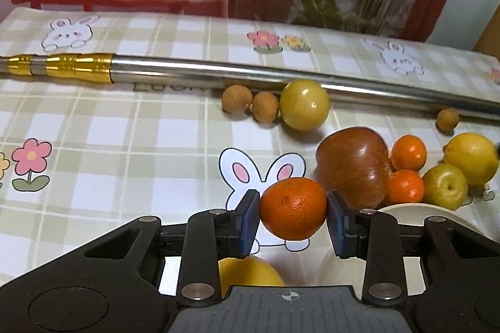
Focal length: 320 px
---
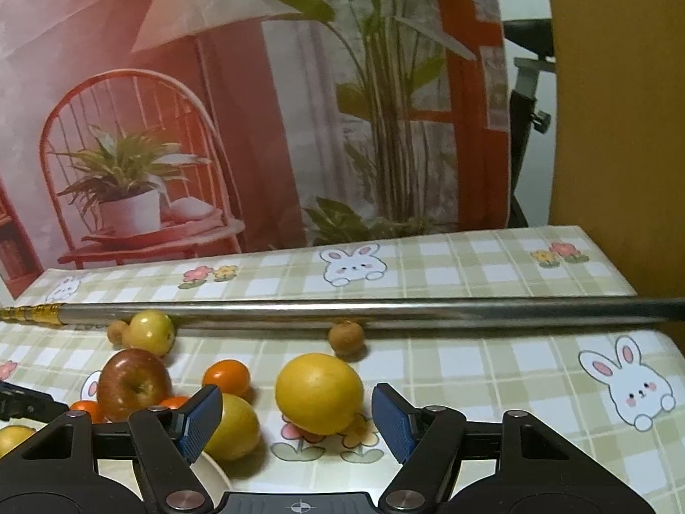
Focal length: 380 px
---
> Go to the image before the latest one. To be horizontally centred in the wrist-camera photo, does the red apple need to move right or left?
Left
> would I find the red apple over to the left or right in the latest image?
Left
